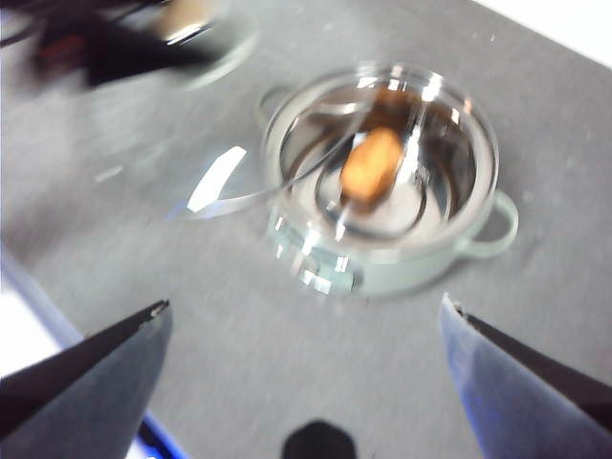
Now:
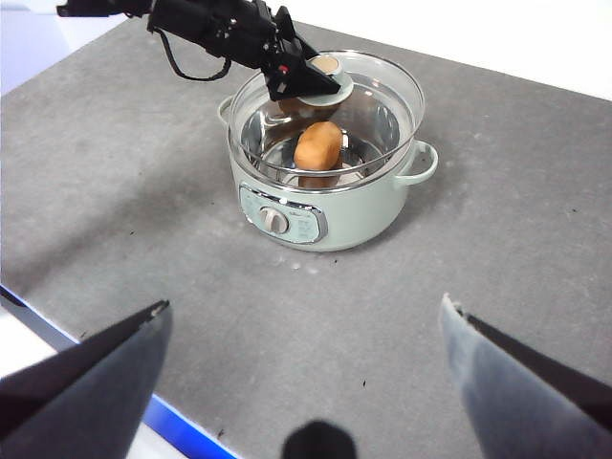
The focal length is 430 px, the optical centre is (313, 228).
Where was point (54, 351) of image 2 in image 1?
[56, 349]
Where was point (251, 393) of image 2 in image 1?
[250, 444]
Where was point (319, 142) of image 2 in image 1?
[373, 166]
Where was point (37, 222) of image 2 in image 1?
[52, 188]
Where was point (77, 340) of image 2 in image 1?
[82, 338]
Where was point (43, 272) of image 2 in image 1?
[52, 251]
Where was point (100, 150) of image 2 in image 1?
[127, 105]
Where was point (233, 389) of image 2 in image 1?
[232, 435]
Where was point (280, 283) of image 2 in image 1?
[301, 316]
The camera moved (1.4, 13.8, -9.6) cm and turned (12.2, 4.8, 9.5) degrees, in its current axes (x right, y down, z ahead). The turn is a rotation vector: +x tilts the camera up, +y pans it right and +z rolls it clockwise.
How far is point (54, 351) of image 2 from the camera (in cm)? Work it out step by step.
Same point in image 1: (56, 349)
Lens distortion: small
Without the rotation = (56, 349) rotated by (-12.2, -4.8, -9.5) degrees = (10, 519)
Parallax in y = 519 − 351 = 168 px
Pixels from centre = 519 − 228 = 291 px
Depth = (focal length × move down − pixels from centre × move ahead) / parallax = (430 × 13.8 − 291 × (-9.6)) / 168 = (5934 − (-2793.6)) / 168 = 8727.6 / 168 = 52.0 cm
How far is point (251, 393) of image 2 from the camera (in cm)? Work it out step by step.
Same point in image 1: (250, 444)
Lens distortion: small
Without the rotation = (250, 444) rotated by (-12.2, -4.8, -9.5) degrees = (252, 591)
Parallax in y = 591 − 393 = 198 px
Pixels from centre = 591 − 228 = 363 px
Depth = (focal length × move down − pixels from centre × move ahead) / parallax = (430 × 13.8 − 363 × (-9.6)) / 198 = (5934 − (-3484.8)) / 198 = 9418.8 / 198 = 47.6 cm
